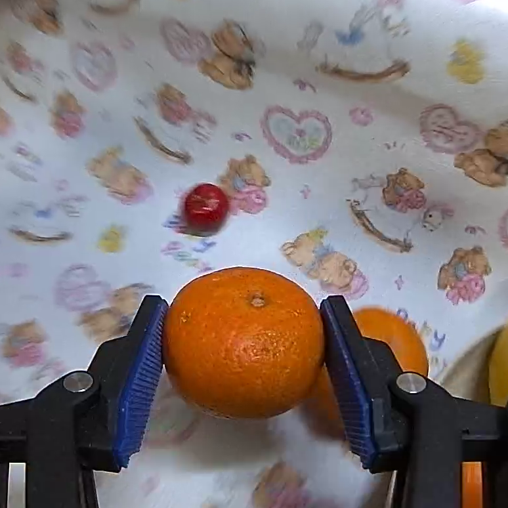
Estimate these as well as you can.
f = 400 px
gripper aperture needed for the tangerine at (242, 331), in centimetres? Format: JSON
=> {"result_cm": 4.5}
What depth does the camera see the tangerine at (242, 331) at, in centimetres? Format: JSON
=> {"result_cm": 10.2}
